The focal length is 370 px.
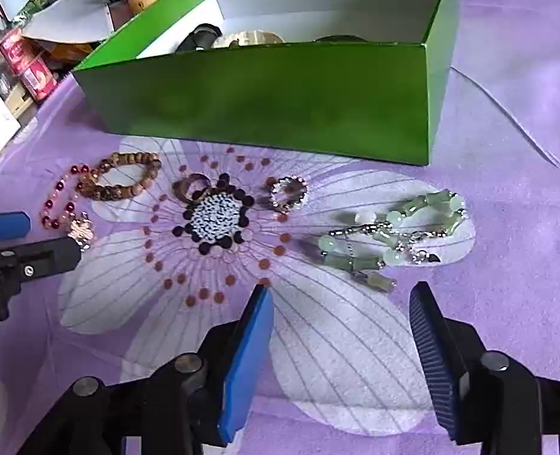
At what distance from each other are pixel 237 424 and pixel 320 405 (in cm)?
6.9

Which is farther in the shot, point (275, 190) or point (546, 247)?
point (275, 190)

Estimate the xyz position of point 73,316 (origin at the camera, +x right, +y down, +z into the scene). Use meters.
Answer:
(-0.133, 0.057, 0.203)

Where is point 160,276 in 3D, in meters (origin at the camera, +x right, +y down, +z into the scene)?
(-0.068, 0.028, 0.199)

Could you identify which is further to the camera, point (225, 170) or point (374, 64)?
point (225, 170)

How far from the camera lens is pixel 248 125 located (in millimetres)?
218

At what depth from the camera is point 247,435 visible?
5.40 inches

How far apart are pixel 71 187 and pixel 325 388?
0.265m

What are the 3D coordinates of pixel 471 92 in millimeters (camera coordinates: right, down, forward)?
(124, -89, 207)

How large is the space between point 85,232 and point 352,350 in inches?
7.65

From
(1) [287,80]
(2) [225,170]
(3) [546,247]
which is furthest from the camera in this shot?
(2) [225,170]

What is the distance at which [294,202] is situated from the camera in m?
0.198

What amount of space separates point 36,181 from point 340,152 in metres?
0.307

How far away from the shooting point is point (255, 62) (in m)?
0.171

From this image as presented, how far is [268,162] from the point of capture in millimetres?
221

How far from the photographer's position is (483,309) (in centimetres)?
13.5

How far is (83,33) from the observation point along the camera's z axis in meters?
0.428

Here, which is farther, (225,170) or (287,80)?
(225,170)

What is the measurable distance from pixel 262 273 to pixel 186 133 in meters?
0.131

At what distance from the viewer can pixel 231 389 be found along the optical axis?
7.7cm

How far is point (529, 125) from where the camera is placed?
0.583 ft

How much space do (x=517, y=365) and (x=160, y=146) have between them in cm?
26.7

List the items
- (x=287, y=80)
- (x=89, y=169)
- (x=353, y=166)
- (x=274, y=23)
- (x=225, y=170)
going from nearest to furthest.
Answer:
(x=287, y=80), (x=353, y=166), (x=225, y=170), (x=89, y=169), (x=274, y=23)
